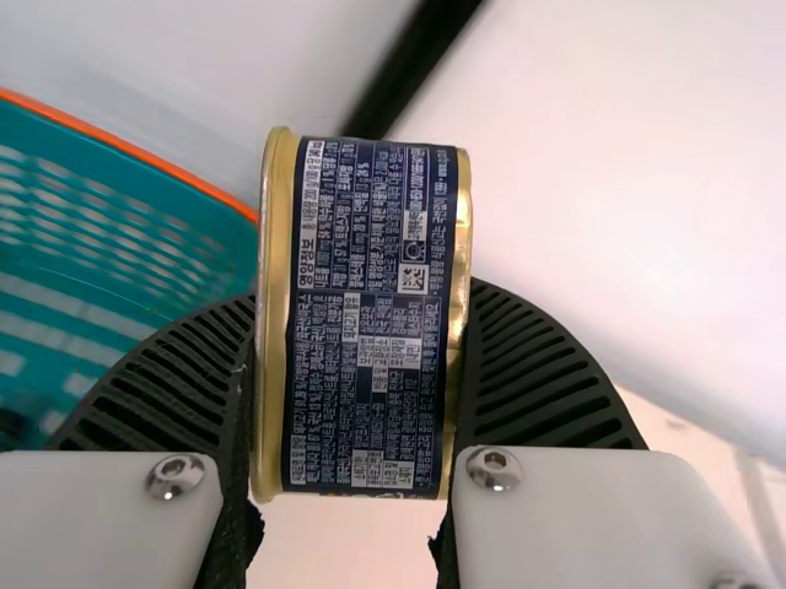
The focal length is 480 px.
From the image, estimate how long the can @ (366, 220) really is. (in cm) 7.9 cm
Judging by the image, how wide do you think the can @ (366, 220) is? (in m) 0.046 m
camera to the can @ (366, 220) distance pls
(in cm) 10.4 cm
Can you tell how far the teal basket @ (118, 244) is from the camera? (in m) 0.448 m
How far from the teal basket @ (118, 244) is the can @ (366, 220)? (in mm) 428 mm
